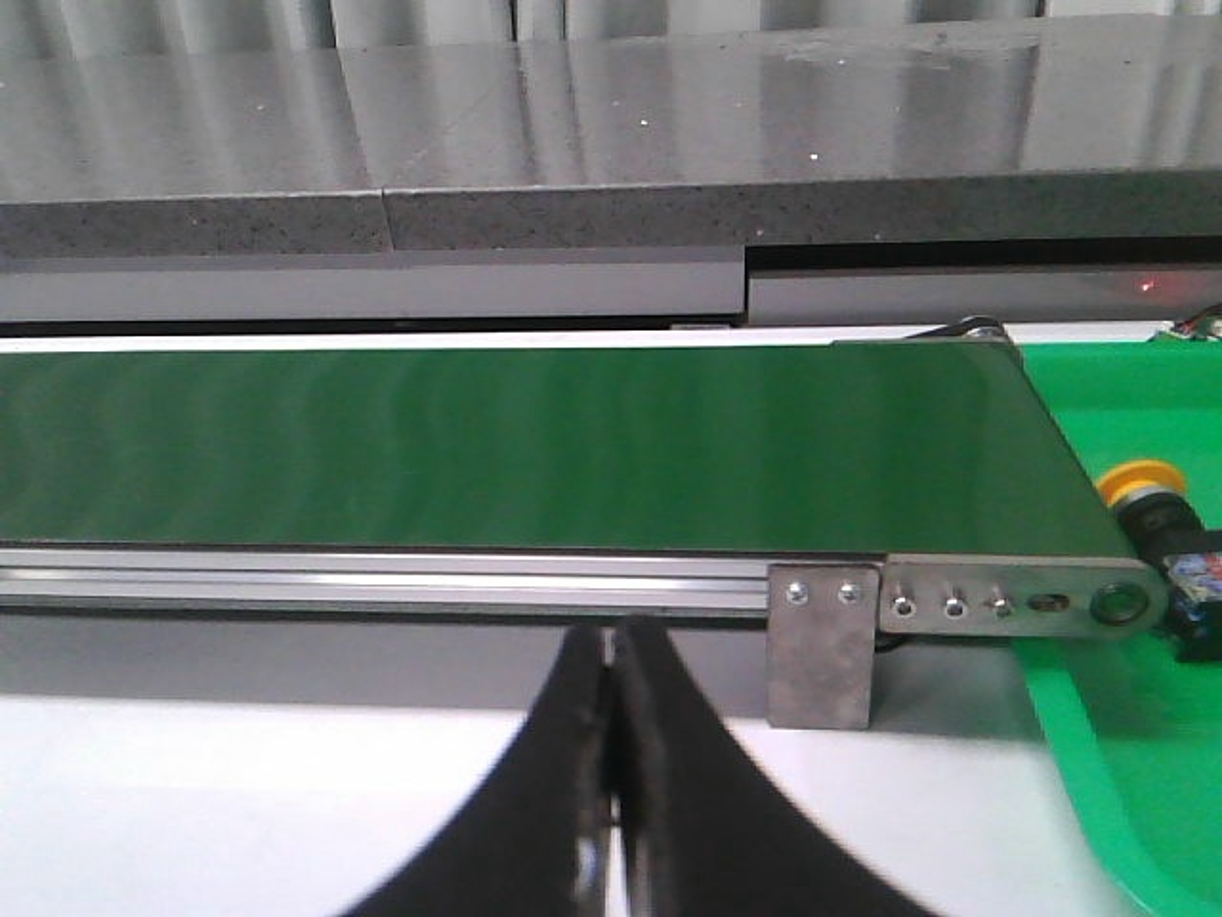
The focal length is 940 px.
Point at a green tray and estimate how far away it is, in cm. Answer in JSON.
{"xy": [1131, 717], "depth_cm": 31.1}
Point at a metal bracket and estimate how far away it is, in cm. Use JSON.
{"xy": [821, 606], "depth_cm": 29.3}
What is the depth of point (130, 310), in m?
0.650
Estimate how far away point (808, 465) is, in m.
0.332
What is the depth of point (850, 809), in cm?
29.2
